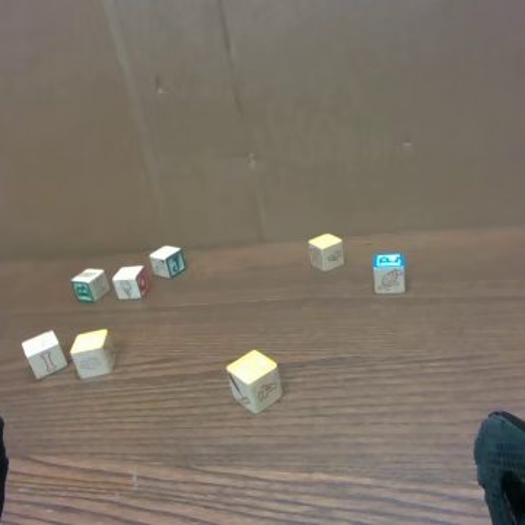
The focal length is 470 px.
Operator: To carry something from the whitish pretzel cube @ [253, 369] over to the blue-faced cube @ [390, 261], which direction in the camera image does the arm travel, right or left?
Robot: Right.
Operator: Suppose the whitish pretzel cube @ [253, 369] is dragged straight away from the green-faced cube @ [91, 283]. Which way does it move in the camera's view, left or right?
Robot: Right.
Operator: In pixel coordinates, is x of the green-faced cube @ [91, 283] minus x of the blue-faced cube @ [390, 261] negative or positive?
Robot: Negative.
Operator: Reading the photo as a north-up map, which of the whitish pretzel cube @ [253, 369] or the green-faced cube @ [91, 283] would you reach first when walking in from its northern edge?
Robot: The green-faced cube.
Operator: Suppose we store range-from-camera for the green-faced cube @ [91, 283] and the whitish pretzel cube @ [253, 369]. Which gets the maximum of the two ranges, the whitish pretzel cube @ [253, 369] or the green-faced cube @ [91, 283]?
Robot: The green-faced cube.
